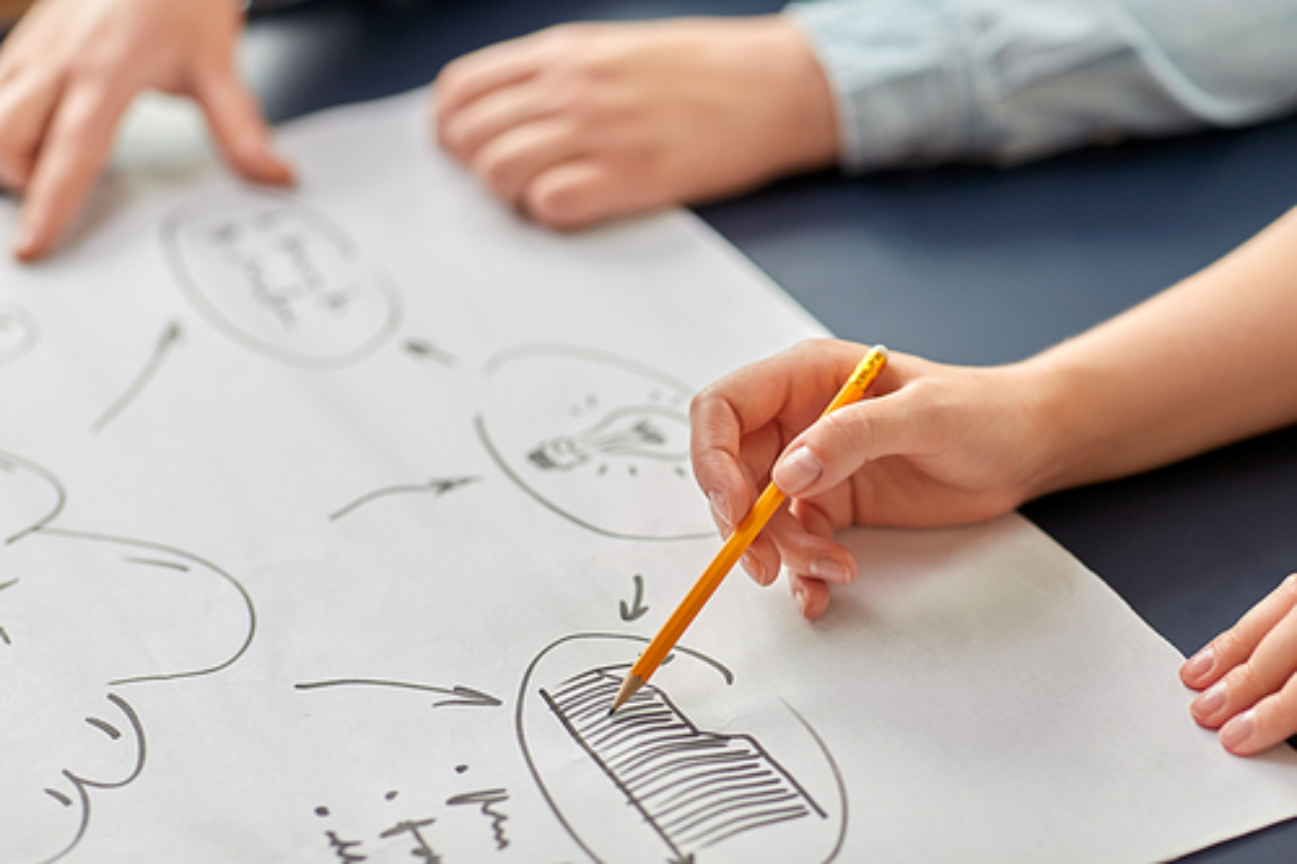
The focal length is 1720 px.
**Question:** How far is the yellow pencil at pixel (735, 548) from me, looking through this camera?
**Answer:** 55.3 centimeters

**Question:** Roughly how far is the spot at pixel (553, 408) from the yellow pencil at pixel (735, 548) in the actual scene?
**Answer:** 13.6 centimeters

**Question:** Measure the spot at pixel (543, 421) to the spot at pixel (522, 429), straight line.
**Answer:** 0.9 centimeters

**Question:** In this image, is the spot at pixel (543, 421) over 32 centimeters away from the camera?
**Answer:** yes

